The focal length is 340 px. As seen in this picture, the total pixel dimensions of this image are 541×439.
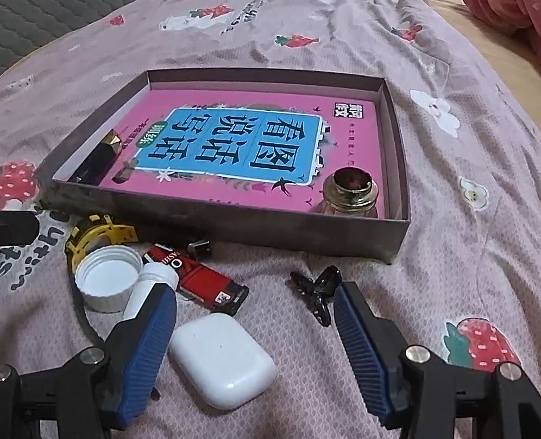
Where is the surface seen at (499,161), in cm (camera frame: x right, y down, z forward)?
(24.2, -5.7, 28.6)

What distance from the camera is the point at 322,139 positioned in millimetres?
307

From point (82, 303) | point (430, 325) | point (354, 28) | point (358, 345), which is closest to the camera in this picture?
point (358, 345)

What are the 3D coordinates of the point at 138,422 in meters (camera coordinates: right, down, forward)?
(-0.073, 0.116, 0.152)

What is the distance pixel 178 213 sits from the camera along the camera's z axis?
0.728 ft

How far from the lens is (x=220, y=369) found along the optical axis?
0.16 m

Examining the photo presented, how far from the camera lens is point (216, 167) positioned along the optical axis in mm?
280

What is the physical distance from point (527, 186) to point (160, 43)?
1.973ft

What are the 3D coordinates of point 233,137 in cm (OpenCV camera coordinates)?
(-3.5, -7.8, 31.2)

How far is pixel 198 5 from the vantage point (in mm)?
692

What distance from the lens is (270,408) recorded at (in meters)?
0.16

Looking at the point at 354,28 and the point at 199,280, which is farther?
the point at 354,28

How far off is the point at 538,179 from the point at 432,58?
298 mm

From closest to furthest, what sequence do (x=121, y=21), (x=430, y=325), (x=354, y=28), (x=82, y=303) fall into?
1. (x=430, y=325)
2. (x=82, y=303)
3. (x=354, y=28)
4. (x=121, y=21)

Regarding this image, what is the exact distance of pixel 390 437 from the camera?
14.0 centimetres

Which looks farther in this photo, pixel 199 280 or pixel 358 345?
pixel 199 280

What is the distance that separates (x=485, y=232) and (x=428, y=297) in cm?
10.1

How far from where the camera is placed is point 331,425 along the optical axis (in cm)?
15.0

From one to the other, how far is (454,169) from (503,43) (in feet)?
2.23

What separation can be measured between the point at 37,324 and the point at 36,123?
30.6 centimetres

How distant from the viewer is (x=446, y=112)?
36.8cm

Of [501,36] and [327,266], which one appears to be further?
[501,36]

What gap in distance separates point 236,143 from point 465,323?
0.797 ft
